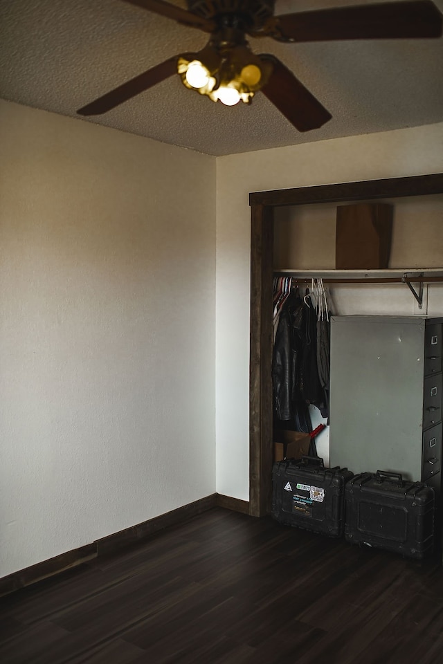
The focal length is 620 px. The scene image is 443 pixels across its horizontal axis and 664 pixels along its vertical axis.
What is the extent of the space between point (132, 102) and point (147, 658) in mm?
2741

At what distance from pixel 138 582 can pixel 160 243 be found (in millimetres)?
2147

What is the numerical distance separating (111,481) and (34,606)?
0.91 meters

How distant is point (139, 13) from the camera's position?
2.24 meters

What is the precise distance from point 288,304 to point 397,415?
112 centimetres

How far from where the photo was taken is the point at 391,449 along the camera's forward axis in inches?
164

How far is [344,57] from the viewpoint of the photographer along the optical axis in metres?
2.64

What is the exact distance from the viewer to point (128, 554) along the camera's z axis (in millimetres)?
3885

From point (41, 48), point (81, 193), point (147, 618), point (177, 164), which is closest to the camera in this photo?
point (41, 48)

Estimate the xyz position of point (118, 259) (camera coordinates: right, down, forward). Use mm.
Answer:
(-650, -457, 3932)

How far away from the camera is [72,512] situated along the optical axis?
3688 millimetres

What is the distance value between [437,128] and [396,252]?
2.95 ft

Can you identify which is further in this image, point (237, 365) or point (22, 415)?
point (237, 365)

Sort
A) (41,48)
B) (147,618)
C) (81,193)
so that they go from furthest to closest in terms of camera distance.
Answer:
(81,193), (147,618), (41,48)

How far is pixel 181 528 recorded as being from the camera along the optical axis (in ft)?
14.2

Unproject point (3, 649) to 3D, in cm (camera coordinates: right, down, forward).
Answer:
(-99, 145, 284)

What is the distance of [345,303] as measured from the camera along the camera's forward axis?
4680mm

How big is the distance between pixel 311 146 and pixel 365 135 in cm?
40

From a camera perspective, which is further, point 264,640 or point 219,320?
point 219,320

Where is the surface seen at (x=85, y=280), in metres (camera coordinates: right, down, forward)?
(-0.81, -0.31, 3.72)

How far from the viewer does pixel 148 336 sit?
13.7 feet

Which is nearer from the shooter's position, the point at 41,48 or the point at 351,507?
the point at 41,48

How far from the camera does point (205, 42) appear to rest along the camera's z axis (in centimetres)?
253
